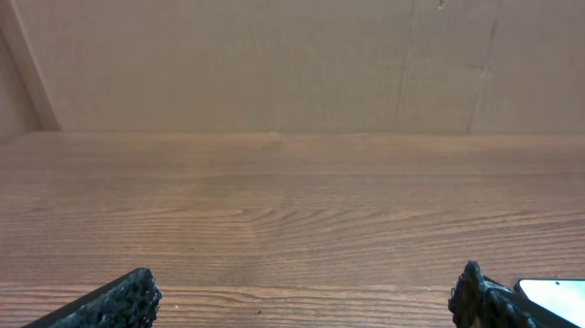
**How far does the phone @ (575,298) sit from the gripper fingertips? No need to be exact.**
That's about 31 centimetres.

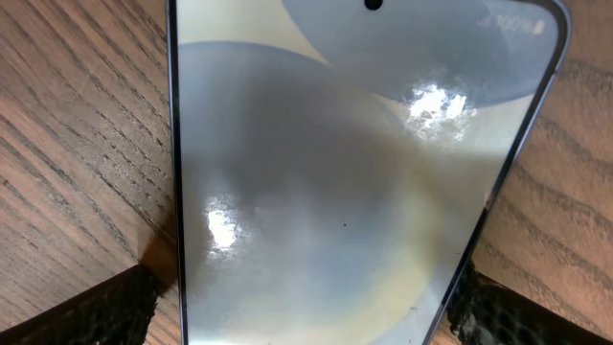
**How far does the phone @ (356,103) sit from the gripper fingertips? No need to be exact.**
That's about 6 centimetres.

